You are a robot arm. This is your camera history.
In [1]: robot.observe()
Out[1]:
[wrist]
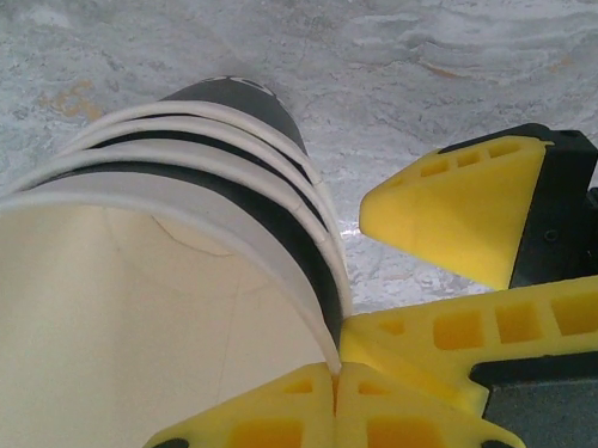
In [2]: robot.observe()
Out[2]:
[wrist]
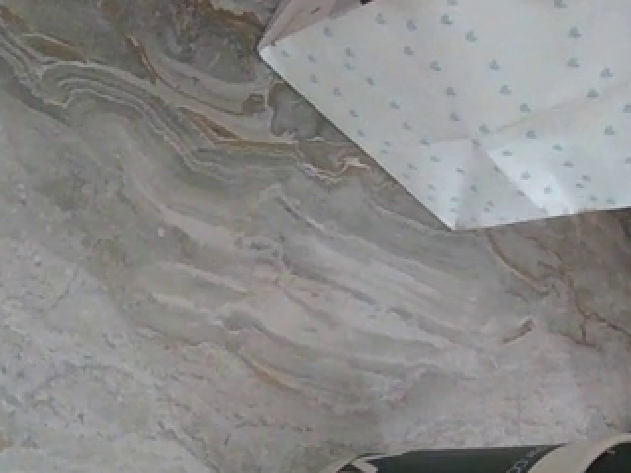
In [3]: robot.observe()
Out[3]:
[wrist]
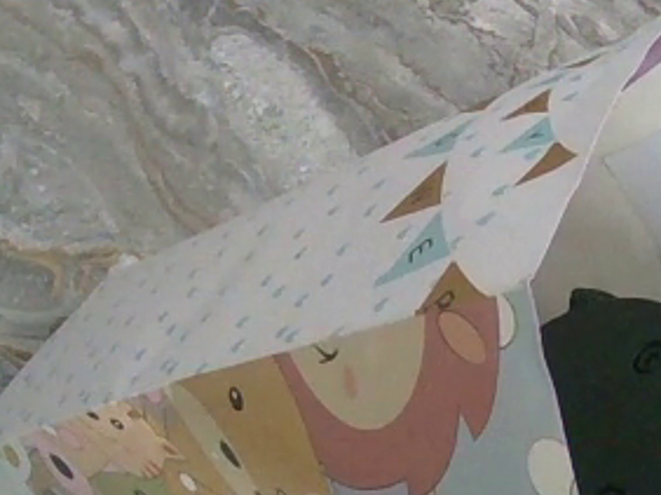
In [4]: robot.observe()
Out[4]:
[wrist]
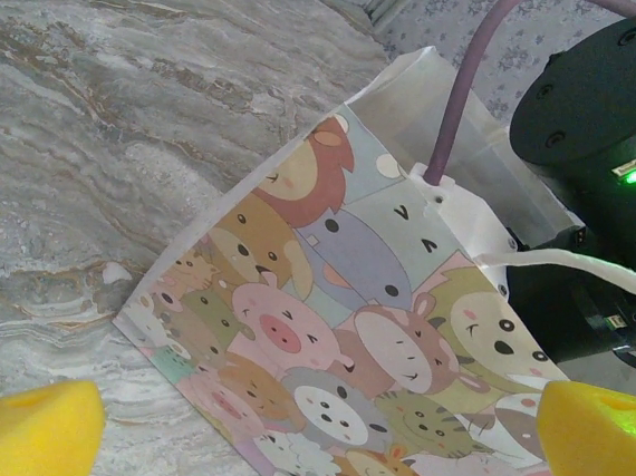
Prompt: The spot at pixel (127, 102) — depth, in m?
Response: 0.416 m

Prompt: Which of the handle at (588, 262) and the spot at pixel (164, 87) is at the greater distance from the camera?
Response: the spot at pixel (164, 87)

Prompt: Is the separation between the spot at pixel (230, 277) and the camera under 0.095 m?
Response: no

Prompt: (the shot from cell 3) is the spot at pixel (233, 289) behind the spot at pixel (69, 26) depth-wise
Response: no

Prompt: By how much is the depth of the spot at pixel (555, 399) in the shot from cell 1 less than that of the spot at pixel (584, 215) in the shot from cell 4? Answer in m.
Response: 0.073 m

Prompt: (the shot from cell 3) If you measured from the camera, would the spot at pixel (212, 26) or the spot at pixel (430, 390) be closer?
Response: the spot at pixel (430, 390)

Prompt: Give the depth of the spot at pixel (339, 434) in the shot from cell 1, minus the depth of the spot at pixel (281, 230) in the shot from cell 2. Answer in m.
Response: -0.204 m

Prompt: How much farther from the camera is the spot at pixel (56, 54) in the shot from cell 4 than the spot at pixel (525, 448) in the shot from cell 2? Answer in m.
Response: 0.182 m

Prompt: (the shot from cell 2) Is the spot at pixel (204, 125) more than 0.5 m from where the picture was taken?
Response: no

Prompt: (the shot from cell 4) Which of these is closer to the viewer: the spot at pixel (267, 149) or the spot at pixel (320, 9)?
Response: the spot at pixel (267, 149)

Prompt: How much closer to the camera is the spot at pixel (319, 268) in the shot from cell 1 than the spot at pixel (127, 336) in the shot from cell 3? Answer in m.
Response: 0.158 m

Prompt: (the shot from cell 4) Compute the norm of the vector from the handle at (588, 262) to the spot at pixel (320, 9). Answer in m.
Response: 0.692 m

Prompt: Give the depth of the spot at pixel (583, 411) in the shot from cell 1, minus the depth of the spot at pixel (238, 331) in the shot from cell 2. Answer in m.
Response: -0.176 m

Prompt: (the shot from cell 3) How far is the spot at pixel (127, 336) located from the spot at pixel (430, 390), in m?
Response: 0.139 m

